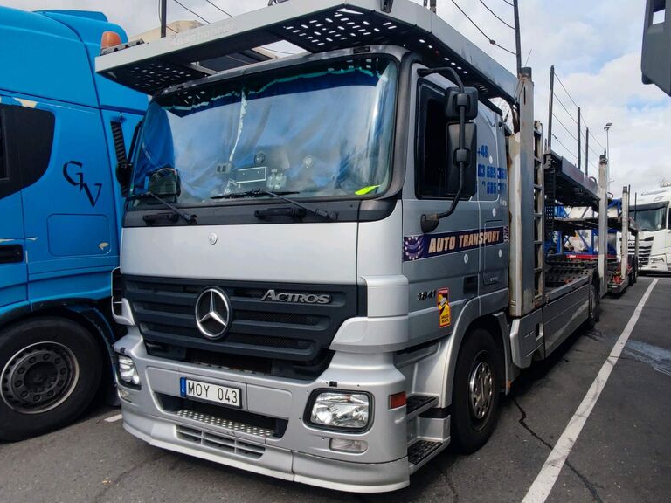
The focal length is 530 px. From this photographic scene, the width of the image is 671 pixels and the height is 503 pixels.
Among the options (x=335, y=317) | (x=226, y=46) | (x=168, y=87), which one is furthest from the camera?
(x=168, y=87)

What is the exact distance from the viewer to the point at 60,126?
4611mm

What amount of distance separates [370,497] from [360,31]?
2675 millimetres

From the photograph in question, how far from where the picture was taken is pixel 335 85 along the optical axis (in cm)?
308

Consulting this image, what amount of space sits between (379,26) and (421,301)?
153 centimetres

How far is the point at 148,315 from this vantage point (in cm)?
357

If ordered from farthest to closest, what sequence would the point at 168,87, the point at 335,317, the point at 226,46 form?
the point at 168,87, the point at 226,46, the point at 335,317

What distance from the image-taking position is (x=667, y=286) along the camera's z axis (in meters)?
13.4

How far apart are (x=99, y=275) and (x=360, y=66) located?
2.95 meters

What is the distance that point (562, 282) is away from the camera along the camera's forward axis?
21.8 ft

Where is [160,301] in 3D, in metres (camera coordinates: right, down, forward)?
(-1.06, 0.31, 3.50)

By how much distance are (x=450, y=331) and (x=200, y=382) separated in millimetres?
1502

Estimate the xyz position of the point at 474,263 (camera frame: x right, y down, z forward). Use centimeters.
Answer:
(97, 8, 359)

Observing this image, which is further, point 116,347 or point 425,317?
point 116,347

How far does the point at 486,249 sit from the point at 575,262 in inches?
249

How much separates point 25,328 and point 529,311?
3.91 m

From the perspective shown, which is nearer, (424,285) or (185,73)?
(424,285)

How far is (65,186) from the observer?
181 inches

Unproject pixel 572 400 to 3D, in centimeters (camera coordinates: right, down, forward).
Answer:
(219, 138, 466)

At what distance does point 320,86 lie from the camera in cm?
312

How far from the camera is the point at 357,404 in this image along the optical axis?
2763 mm

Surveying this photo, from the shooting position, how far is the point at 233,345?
10.3 feet
